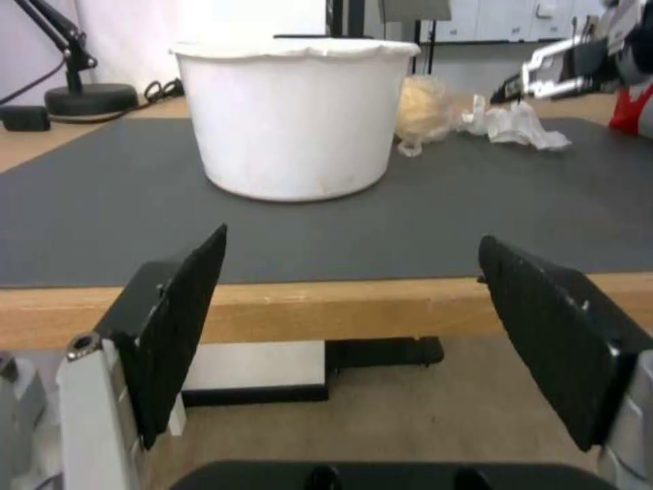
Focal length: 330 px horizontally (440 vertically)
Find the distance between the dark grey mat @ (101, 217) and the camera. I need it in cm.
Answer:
Close to 26.6 cm.
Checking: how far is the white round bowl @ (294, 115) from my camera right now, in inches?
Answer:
Depth: 9.8 in.
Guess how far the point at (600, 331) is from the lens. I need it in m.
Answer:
I'd say 0.075 m.
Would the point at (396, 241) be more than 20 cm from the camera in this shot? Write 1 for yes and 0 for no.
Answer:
1
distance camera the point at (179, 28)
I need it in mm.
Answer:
It's about 738 mm away.
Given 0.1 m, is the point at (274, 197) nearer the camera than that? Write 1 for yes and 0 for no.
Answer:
0
